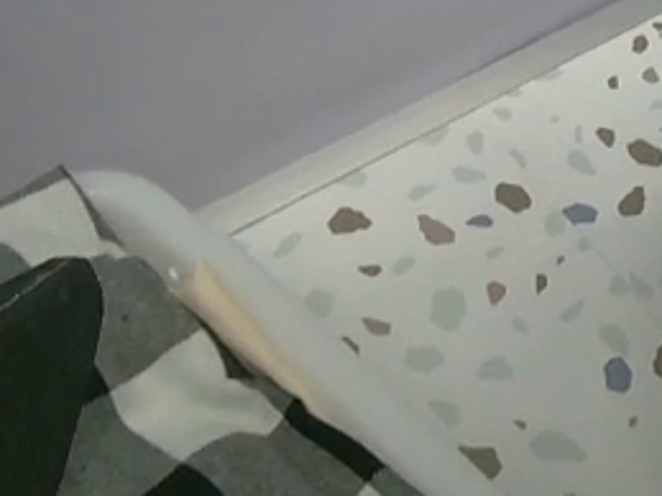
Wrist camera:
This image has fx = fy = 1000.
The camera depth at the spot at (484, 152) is 19.0 inches.
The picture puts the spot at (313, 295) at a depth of 17.7 inches.
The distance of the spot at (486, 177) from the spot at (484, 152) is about 0.6 inches.
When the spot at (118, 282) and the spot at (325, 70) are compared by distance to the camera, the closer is the spot at (118, 282).
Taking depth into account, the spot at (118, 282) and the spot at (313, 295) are 5.4 inches apart.
